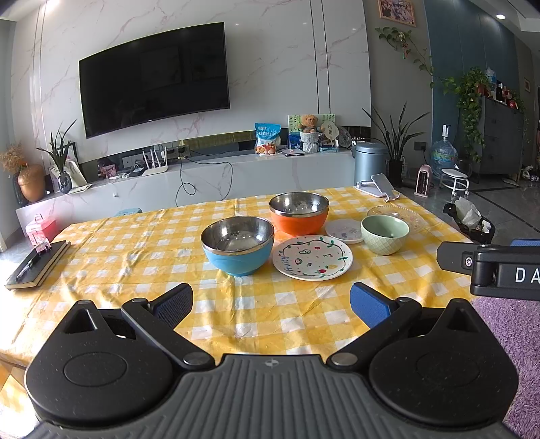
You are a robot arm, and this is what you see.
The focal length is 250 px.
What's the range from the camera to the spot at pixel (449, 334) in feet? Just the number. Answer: 0.2
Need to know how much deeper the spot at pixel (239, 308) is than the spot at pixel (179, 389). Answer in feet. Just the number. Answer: 1.0
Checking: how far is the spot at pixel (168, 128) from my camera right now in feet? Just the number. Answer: 5.5
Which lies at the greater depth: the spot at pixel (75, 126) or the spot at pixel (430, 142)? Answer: spot at pixel (430, 142)
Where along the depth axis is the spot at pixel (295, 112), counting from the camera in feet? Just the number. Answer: 5.9
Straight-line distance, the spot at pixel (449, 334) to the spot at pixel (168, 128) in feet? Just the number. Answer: 6.5
